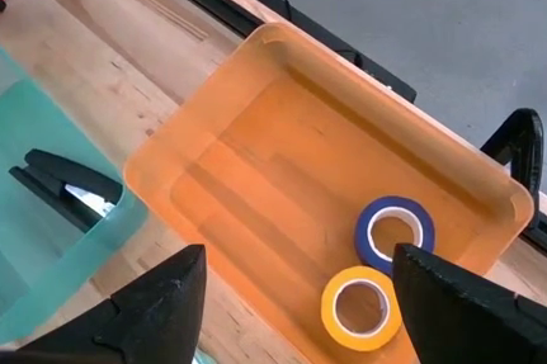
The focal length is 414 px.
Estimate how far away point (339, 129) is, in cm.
37.9
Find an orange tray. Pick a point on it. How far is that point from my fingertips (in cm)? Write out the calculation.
Where the fingertips would meet: at (306, 259), depth ≈ 10.9 cm
Orange tray: at (235, 165), depth ≈ 38.7 cm
Ahead = object depth − fingertip depth = 38.7 − 10.9 = 27.8 cm
Right of the fingertips ≈ -3.9 cm
Down from the fingertips ≈ -4.1 cm
Straight-line distance = √(ahead² + right² + down²) = √(27.8² + (-3.9)² + (-4.1)²) = 28.4 cm
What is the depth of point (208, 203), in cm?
38.0
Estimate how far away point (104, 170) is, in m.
0.409
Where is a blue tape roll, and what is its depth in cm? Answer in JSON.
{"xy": [395, 230], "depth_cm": 34.7}
